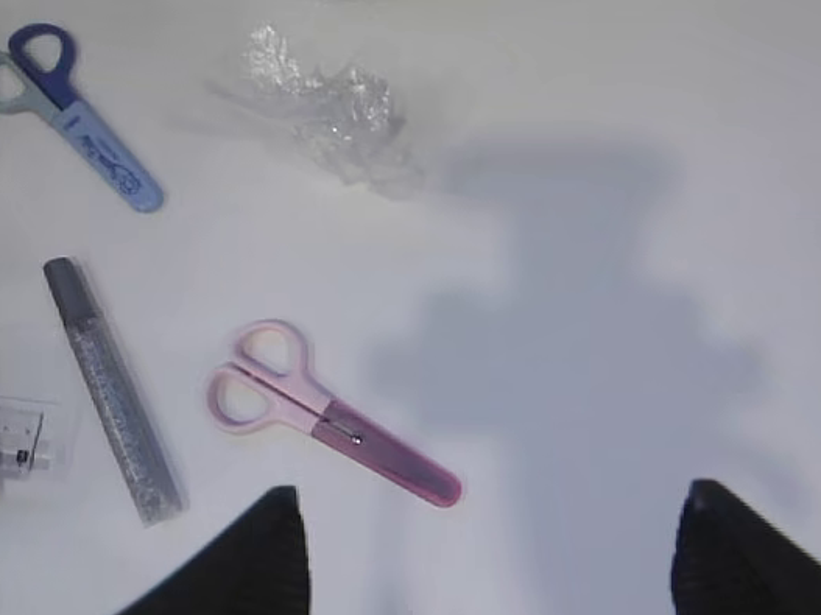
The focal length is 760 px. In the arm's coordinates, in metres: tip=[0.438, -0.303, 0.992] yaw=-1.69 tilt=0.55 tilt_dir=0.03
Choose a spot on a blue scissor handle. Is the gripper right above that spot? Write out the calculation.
Blue scissor handle: pixel (52, 81)
Where the gripper would land: (522, 460)
Offset right in the picture: about -0.226 m
Offset up in the picture: about 0.183 m
Picture right, in the arm's axes = (cos(yaw), sin(yaw)) = (cos(-1.69), sin(-1.69)) = (-0.119, -0.993)
Picture up, in the arm's axes = (-sin(yaw), cos(yaw)) = (0.993, -0.119)
Move = offset right * picture right + offset up * picture up = -0.226 * (-0.119, -0.993) + 0.183 * (0.993, -0.119) = (0.209, 0.203) m
Target = tip + move = (0.438, -0.303) + (0.209, 0.203) = (0.647, -0.100) m
Length of the move = sqrt(0.209^2 + 0.203^2) = 0.291 m
Lined up (within 0.02 m)? 0.291 >= 0.02, so no
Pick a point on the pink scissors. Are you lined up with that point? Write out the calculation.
Pink scissors: pixel (298, 404)
Where the gripper would land: (522, 460)
Offset right in the picture: about -0.098 m
Offset up in the picture: about 0.025 m
Picture right, in the arm's axes = (cos(yaw), sin(yaw)) = (cos(-1.69), sin(-1.69)) = (-0.119, -0.993)
Picture up, in the arm's axes = (-sin(yaw), cos(yaw)) = (0.993, -0.119)
Move = offset right * picture right + offset up * picture up = -0.098 * (-0.119, -0.993) + 0.025 * (0.993, -0.119) = (0.036, 0.094) m
Target = tip + move = (0.438, -0.303) + (0.036, 0.094) = (0.474, -0.209) m
Length of the move = sqrt(0.036^2 + 0.094^2) = 0.101 m
Lined up (within 0.02 m)? 0.101 >= 0.02, so no
